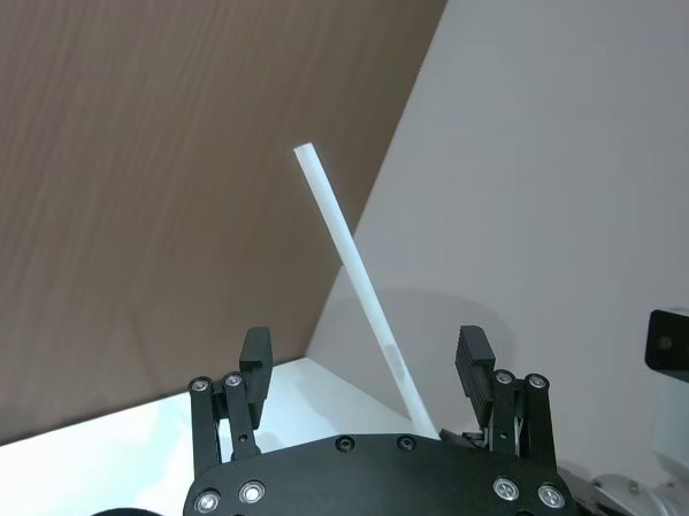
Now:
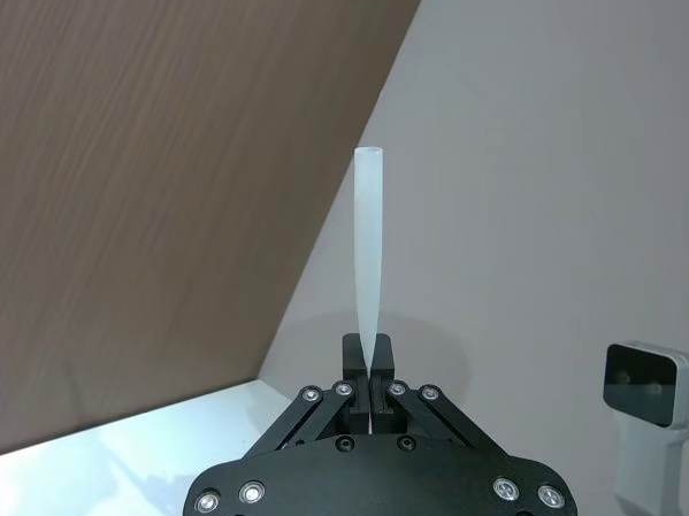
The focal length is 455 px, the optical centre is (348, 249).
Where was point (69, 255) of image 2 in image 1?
[139, 242]
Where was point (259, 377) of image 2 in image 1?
[307, 355]
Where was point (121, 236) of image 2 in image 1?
[182, 223]
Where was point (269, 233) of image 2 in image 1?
[314, 217]
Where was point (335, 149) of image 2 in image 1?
[374, 133]
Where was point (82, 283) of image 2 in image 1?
[150, 267]
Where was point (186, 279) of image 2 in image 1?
[240, 262]
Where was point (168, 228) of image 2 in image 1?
[223, 214]
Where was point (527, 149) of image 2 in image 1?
[568, 125]
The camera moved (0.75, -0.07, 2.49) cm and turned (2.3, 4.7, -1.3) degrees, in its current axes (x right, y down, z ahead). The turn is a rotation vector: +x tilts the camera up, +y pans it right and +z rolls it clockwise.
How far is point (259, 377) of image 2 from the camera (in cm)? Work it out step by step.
Match in image 1: (307, 355)
Lens distortion: small
With the camera's turn undone = (307, 355) rotated by (-2.3, -4.7, 1.3) degrees = (266, 374)
Shift in x = 266 − 259 = 7 px, too small to triangulate
Estimated depth ≈ 83.8 cm
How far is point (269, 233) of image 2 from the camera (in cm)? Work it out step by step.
Match in image 1: (314, 217)
Lens distortion: small
With the camera's turn undone = (314, 217) rotated by (-2.3, -4.7, 1.3) degrees = (277, 234)
Shift in x = 277 − 269 = 8 px, too small to triangulate
Estimated depth ≈ 68.1 cm
